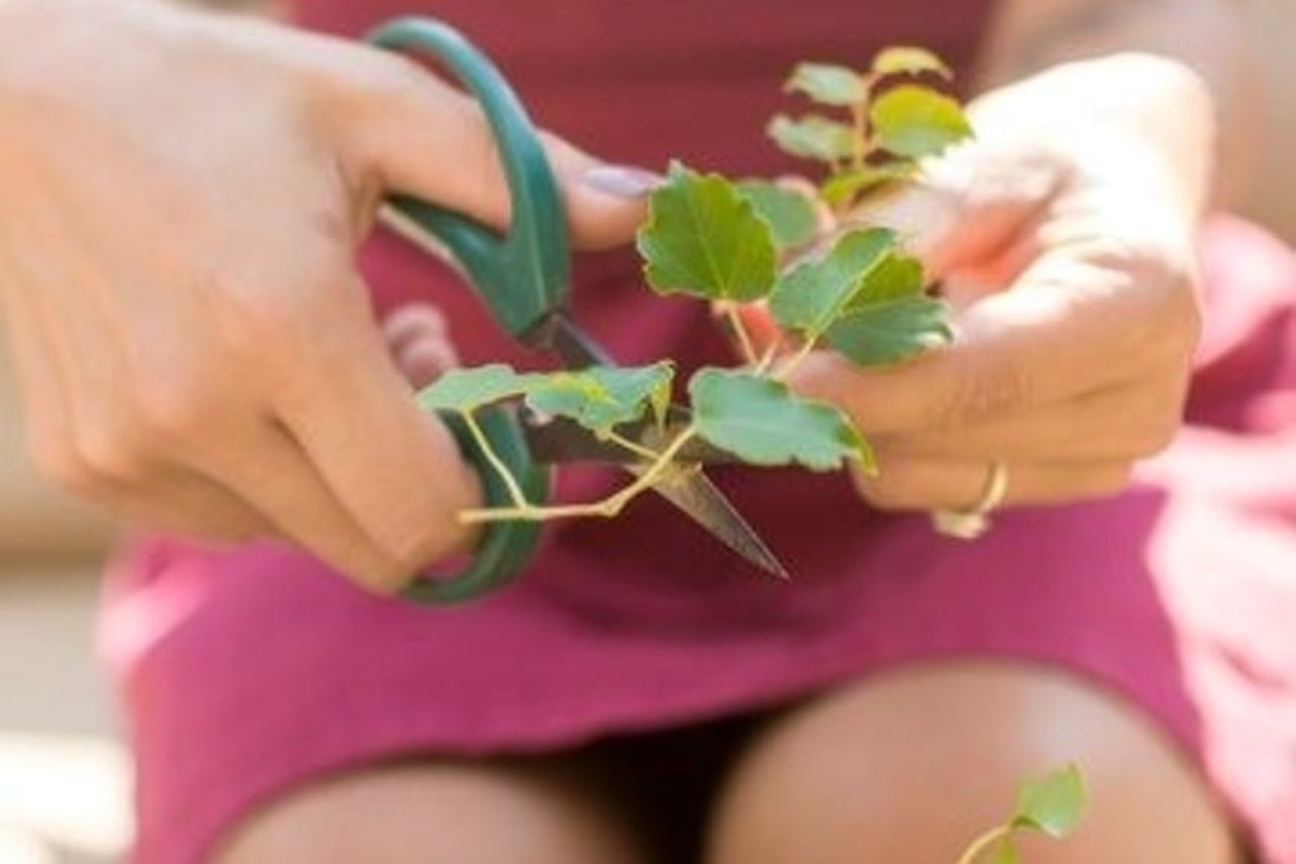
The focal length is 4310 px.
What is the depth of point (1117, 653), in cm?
117.1
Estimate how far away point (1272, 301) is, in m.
1.327
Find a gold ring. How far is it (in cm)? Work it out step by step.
Position in the image: (977, 510)
Edge pixels: (945, 535), (1007, 475)
Apparent size = √((1007 - 945)² + (535 - 475)²) = 86 px
True size ≈ 2.1 cm
Distance = focal length · true size / apparent size = 4310 · 2.1 / 86 = 105.2 cm
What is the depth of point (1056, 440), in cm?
102.0
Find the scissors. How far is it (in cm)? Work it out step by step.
Position in the image: (538, 326)
Edge pixels: (426, 18), (753, 563)
Apparent size = √((753 - 426)² + (563 - 18)²) = 636 px
True size ≈ 14.7 cm
Distance = focal length · true size / apparent size = 4310 · 14.7 / 636 = 99.6 cm
